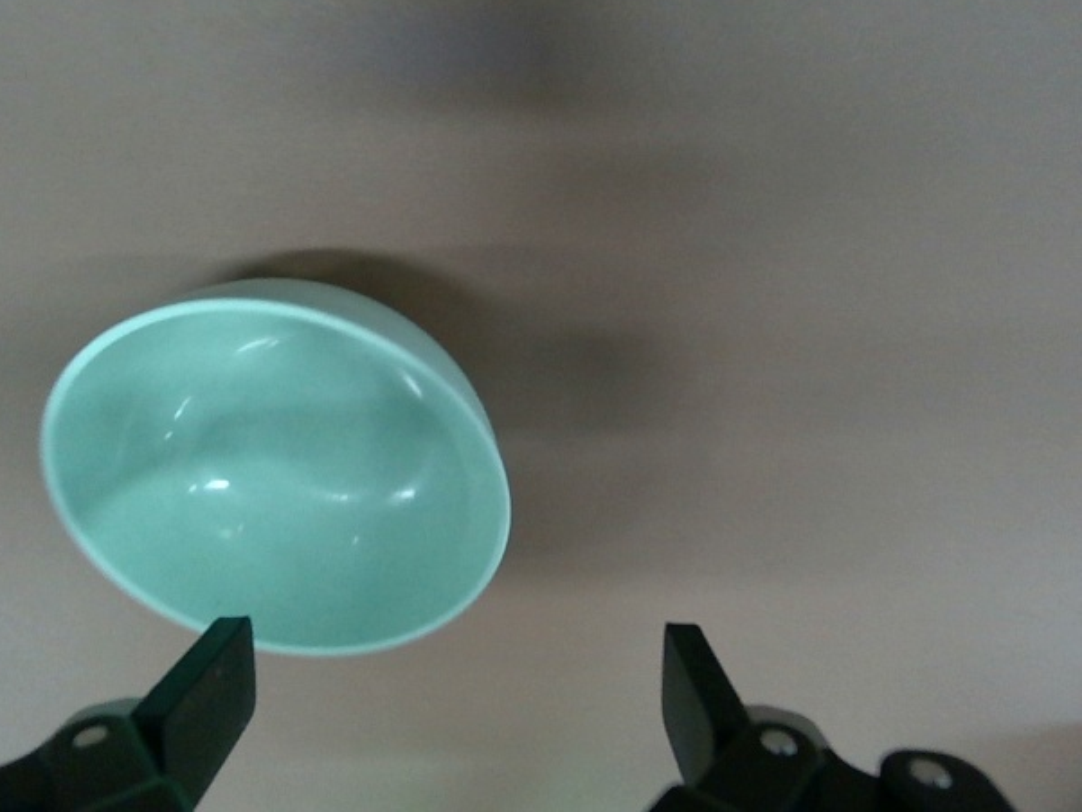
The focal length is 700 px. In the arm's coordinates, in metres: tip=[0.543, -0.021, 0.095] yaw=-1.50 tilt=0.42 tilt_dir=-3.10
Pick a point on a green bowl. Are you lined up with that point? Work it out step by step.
Green bowl: pixel (267, 451)
Going straight down, the gripper lands at: (476, 463)
Error right in the picture ≈ -0.075 m
Error up in the picture ≈ -0.010 m
Picture right, in the arm's axes = (cos(yaw), sin(yaw)) = (cos(-1.50), sin(-1.50)) = (0.071, -0.997)
Picture up, in the arm's axes = (-sin(yaw), cos(yaw)) = (0.997, 0.071)
Move = error right × picture right + error up × picture up = -0.075 × (0.071, -0.997) + (-0.010) × (0.997, 0.071) = (-0.015, 0.074) m
Goal = tip + move = (0.543, -0.021) + (-0.015, 0.074) = (0.528, 0.053) m
Distance to move = √((-0.015)² + 0.074²) = 0.076 m
Lined up (within 0.02 m)? 0.076 ≥ 0.02, so no
